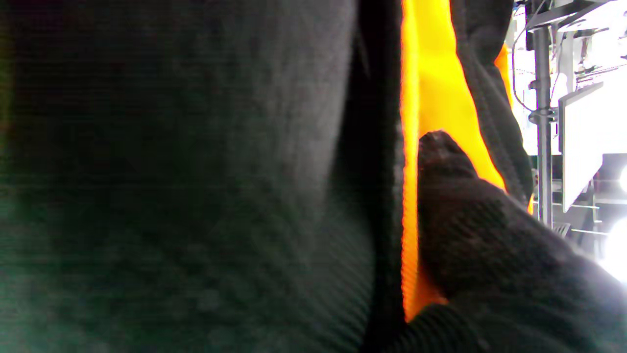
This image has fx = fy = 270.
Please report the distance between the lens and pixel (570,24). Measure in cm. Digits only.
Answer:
69.8
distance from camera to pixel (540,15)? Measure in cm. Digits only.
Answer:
74.1
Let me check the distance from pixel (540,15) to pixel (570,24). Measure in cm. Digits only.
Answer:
8.0
